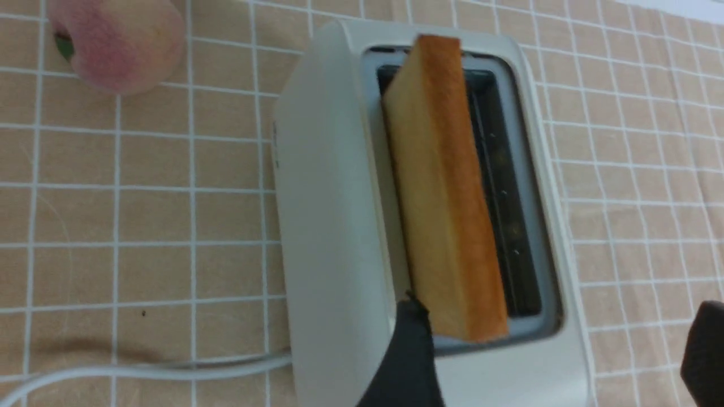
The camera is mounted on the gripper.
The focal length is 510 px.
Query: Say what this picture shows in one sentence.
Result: It shows a close view from above of a white toaster holding a slice of bread, on a checked tan cloth with a round pinkish fruit nearby.
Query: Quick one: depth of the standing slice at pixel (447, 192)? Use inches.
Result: Around 7.9 inches
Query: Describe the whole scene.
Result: A white toaster with a slice of bread standing in its slot sits on a tan cloth with a white grid pattern. A pinkish, peach-like fruit is at the upper left, and a pale cord runs along the lower left. Dark, blurry gripper fingers show at the bottom and right edges.
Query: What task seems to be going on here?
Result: The gripper seems to be putting a slice of bread into a toaster or taking it out.
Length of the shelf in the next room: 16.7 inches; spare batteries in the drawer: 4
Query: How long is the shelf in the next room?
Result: 16.7 inches
